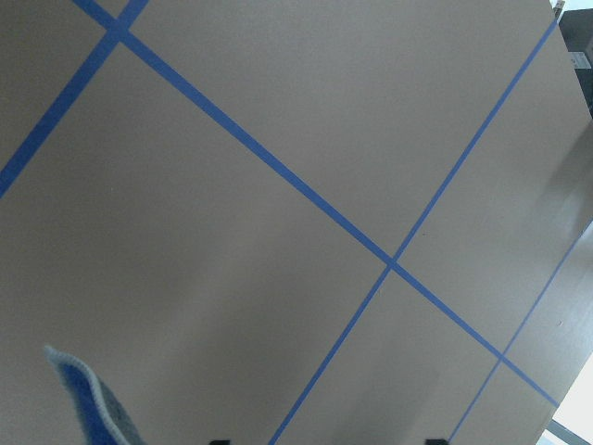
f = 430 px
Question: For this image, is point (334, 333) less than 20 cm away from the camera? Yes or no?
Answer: no

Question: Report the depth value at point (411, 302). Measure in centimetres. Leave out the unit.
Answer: 59.4

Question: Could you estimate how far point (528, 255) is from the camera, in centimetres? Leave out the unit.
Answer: 72.8

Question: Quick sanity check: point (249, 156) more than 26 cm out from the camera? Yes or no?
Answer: yes

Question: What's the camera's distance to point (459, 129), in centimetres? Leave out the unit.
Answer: 53.9

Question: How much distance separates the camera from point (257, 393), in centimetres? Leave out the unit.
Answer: 48.9

